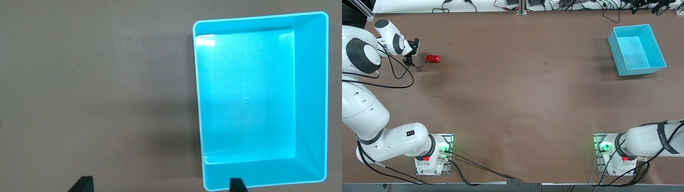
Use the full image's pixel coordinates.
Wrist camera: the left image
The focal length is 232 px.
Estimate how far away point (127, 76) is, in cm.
51.5
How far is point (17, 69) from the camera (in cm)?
51.1
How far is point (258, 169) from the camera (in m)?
0.509
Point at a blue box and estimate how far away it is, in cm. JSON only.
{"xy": [311, 99], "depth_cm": 46.8}
